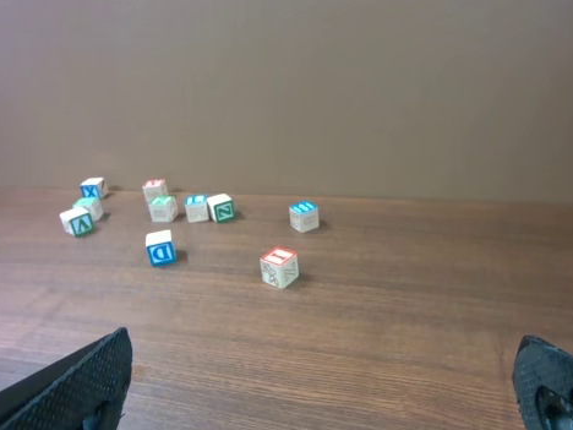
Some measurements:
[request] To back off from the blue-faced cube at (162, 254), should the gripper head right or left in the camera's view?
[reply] right
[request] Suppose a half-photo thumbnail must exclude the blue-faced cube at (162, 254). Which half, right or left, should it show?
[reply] right
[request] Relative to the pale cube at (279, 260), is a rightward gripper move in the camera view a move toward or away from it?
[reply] away from
